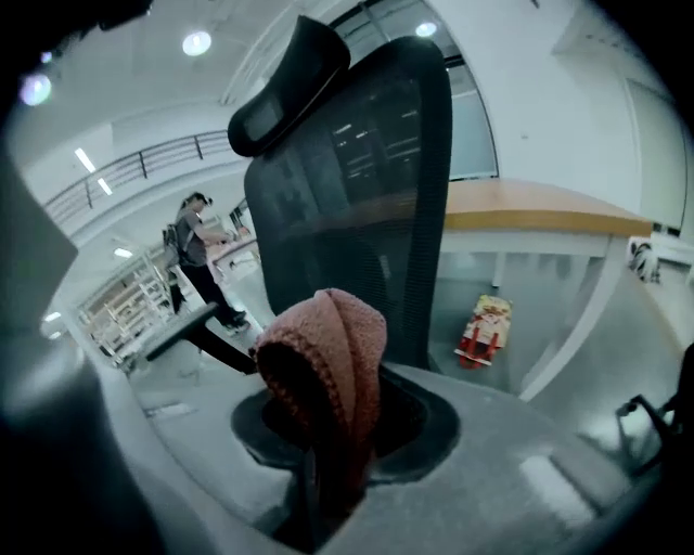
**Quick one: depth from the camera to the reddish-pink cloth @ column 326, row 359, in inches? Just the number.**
3.0

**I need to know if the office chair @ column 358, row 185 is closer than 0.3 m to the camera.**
yes

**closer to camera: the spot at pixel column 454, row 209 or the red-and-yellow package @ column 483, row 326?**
spot at pixel column 454, row 209

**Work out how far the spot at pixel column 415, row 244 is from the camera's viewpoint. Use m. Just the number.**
0.172

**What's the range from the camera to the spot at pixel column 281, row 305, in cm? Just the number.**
41.1

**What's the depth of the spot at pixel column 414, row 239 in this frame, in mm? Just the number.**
170

